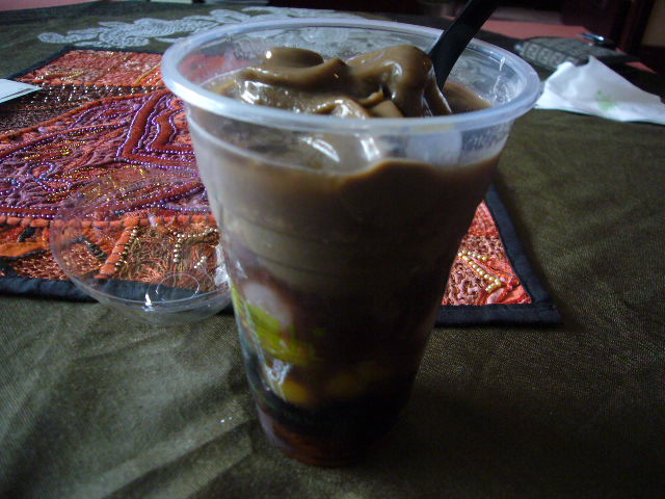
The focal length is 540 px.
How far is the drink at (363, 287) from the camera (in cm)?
18.0
